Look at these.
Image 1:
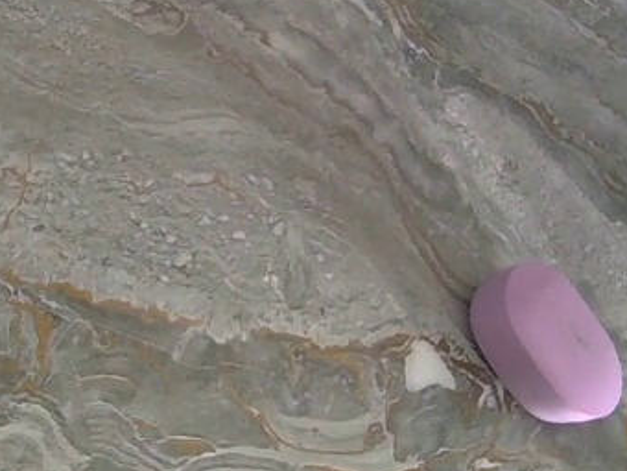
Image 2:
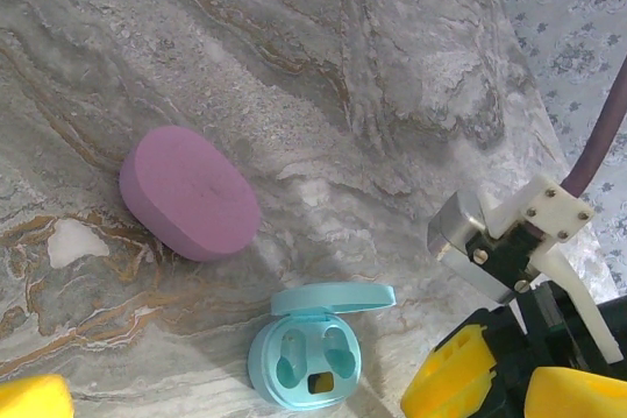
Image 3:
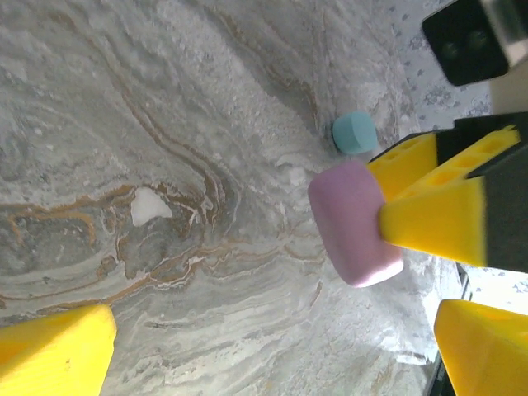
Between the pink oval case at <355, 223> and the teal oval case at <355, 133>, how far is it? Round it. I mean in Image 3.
approx. 19 centimetres

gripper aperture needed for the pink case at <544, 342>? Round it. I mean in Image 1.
approx. 6 centimetres

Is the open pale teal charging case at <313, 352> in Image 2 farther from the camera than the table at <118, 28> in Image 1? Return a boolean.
false

